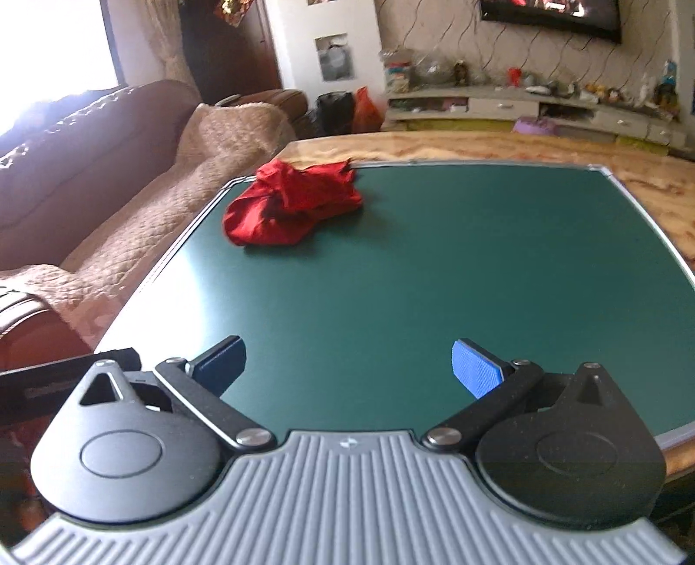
Q: I want to know how far the surface at (189, 325) is from the surface at (100, 201). Report lengths in millimetres. Answer in a sentence.
A: Measured in 3D, the distance from the surface at (189, 325) to the surface at (100, 201) is 1145 millimetres.
Q: How far do you reckon the surface at (318, 302) is from the surface at (256, 61)? Report lengths in millimetres. Answer in a sentence.
A: The actual distance between the surface at (318, 302) and the surface at (256, 61) is close to 2742 millimetres.
Q: in the picture how much farther away the surface at (409, 112) is than the surface at (100, 201)
Report lengths in millimetres. Answer in a sentence.
A: Relative to the surface at (100, 201), the surface at (409, 112) is further back by 914 millimetres.
Q: Compute the depth of the surface at (189, 325) in camera coordinates. Report lengths in millimetres. Answer in a sentence.
A: In this image, the depth of the surface at (189, 325) is roughly 372 millimetres.
Q: How far are the surface at (422, 418) and the surface at (409, 112) from each other? Report lengths in millimetres. Answer in a sentence.
A: The direct distance between the surface at (422, 418) and the surface at (409, 112) works out to 2089 millimetres.
Q: Out of the surface at (256, 61) and the surface at (593, 84), which is closer in? Answer in a sentence.
A: Of the surface at (256, 61) and the surface at (593, 84), the lower depth value goes to the surface at (593, 84).
Q: Which of the surface at (422, 418) and the surface at (318, 302) is at the greater distance from the camera? Answer in a sentence.
A: Measured from the camera, the farther of the surface at (422, 418) and the surface at (318, 302) is the surface at (318, 302).
